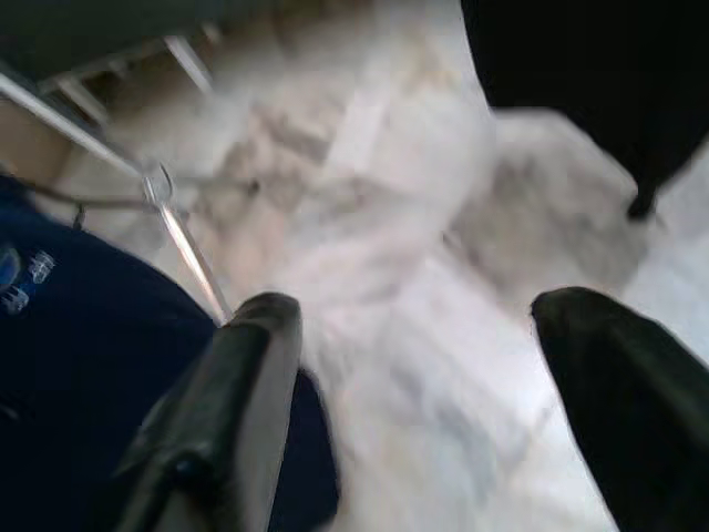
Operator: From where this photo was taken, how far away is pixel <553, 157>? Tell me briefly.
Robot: It's about 84.4cm away.
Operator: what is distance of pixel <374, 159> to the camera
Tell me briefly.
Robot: About 96.7cm.
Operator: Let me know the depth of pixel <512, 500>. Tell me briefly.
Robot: It's roughly 60.2cm from the lens.
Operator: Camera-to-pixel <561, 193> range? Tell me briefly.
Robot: The camera is 81.1cm from pixel <561, 193>.
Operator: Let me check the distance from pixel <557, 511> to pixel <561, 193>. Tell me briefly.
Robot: My estimate is 52.1cm.
